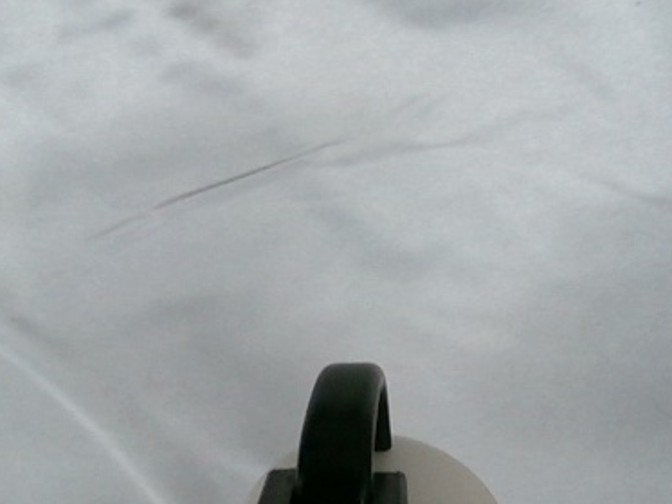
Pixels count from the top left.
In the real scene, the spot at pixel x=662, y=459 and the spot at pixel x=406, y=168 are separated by 20 centimeters, point to point.
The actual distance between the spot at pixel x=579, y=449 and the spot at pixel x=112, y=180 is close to 27 centimeters.
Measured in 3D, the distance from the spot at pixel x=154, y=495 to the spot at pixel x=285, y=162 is 20 centimeters.
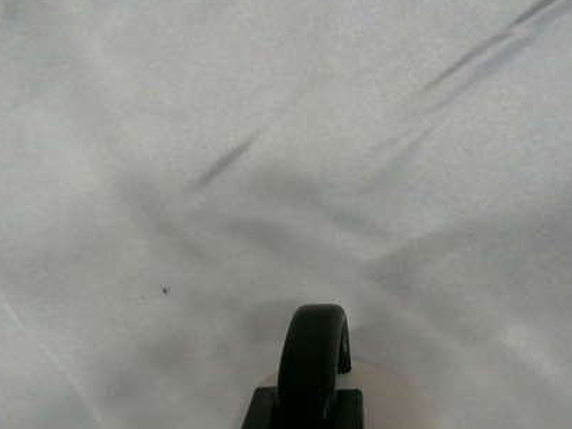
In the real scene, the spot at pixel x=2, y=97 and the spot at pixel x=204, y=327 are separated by 13 centimeters, point to point.
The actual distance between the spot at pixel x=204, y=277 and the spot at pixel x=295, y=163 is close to 6 centimeters.
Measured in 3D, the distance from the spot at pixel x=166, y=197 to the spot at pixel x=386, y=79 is 10 centimeters.
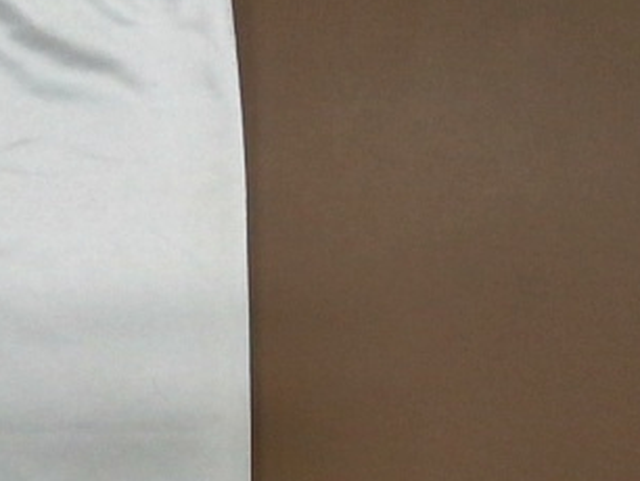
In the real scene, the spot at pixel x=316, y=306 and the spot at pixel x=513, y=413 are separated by 17 centimeters, point to point.
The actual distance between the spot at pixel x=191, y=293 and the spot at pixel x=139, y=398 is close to 9 centimeters.
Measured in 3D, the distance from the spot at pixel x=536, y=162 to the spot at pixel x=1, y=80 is 38 centimeters.
